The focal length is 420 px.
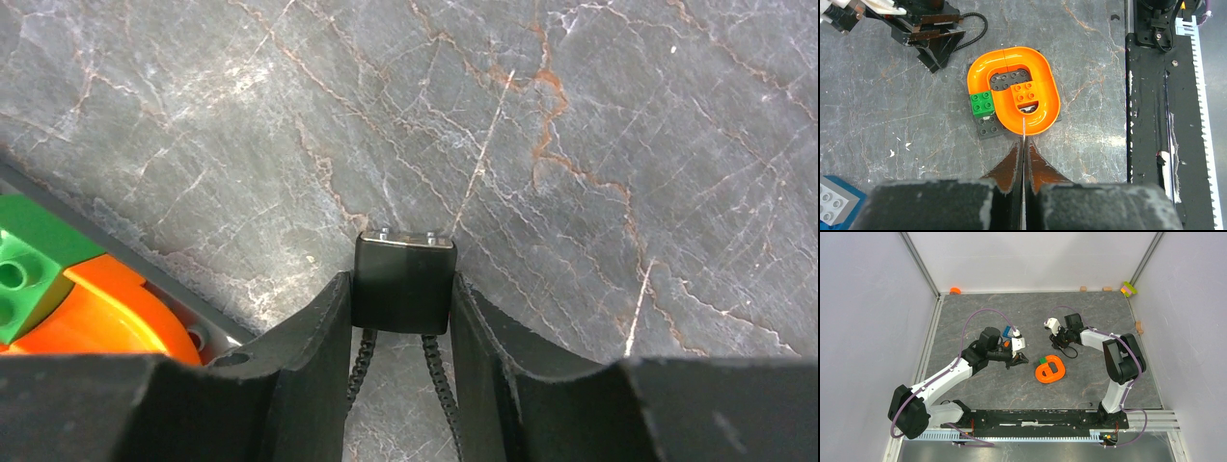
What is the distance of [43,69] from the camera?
0.447 feet

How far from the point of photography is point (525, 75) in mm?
144

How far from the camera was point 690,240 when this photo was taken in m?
0.158

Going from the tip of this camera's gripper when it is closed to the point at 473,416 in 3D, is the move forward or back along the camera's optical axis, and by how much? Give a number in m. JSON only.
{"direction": "back", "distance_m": 0.059}

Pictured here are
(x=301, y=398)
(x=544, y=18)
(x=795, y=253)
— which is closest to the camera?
(x=301, y=398)

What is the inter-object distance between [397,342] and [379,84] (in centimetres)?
9.5

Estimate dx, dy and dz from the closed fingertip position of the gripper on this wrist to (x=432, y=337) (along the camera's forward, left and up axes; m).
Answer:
(0.004, -0.011, -0.022)

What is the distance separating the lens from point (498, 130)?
0.147 meters

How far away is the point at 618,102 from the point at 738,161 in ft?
0.172

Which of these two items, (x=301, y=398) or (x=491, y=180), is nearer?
(x=301, y=398)

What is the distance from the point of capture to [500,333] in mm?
90

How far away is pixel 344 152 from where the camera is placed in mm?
146

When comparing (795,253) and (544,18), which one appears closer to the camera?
(544,18)

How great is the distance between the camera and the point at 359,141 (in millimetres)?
145

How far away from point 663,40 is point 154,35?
0.173 meters

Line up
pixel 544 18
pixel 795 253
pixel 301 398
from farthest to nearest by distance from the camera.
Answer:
pixel 795 253 → pixel 544 18 → pixel 301 398

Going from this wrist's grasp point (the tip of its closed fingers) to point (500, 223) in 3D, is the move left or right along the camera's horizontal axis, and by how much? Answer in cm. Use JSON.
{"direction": "right", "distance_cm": 3.6}

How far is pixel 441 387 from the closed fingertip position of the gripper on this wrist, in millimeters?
47

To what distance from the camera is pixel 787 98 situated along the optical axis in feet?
0.491

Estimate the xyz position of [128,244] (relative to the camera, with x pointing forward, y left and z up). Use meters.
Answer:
(0.148, 0.100, -0.005)

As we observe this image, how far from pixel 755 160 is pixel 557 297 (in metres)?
0.088

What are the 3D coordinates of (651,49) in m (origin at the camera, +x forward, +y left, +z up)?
(0.144, -0.085, 0.064)

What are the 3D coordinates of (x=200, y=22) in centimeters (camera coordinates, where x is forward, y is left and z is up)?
(13.6, 6.8, 6.9)

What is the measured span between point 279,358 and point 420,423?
110 mm

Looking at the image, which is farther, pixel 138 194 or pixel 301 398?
pixel 138 194

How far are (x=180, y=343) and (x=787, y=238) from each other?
0.732ft

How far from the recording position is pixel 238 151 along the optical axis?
0.144 metres
